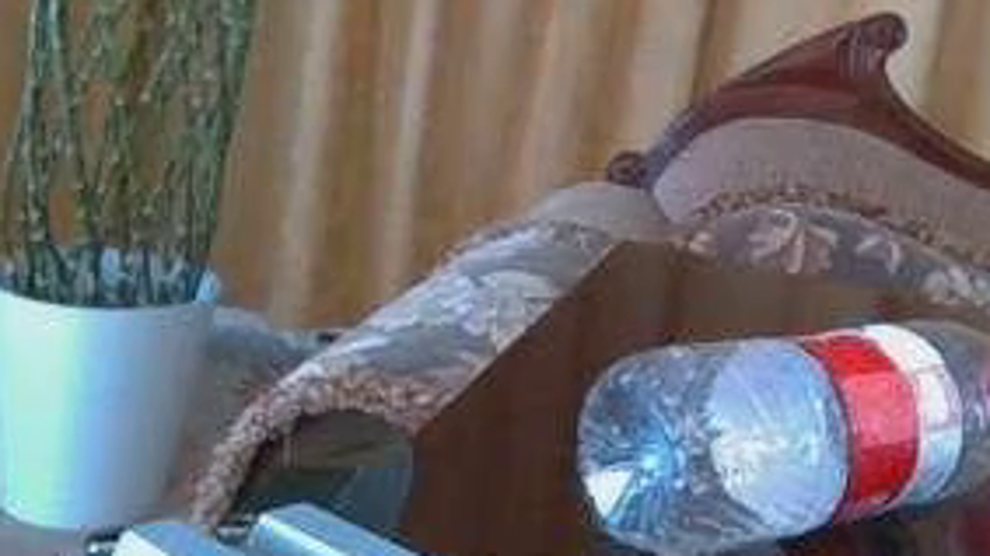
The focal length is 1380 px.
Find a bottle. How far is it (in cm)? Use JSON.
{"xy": [715, 445], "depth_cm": 39.7}
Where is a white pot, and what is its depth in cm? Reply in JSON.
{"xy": [92, 386], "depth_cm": 190.0}
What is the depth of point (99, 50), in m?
1.973
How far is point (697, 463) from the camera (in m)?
0.393
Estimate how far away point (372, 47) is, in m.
2.567
